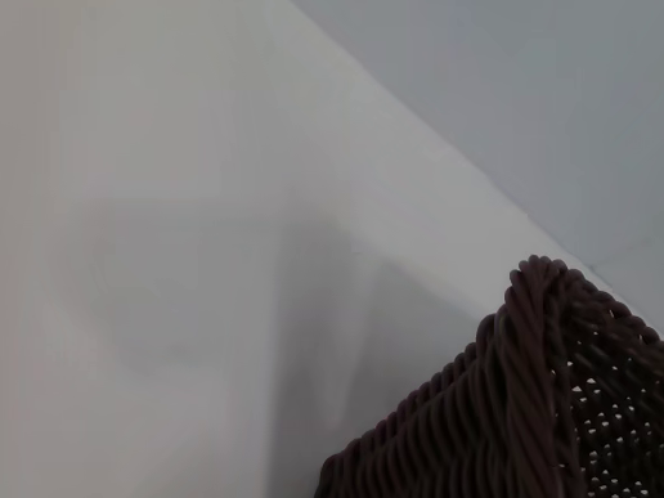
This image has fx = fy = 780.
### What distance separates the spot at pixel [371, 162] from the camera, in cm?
about 39.0cm

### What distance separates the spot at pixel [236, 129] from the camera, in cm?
about 31.2cm

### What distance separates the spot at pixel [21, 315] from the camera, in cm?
about 20.1cm

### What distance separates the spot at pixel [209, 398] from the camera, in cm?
about 23.7cm

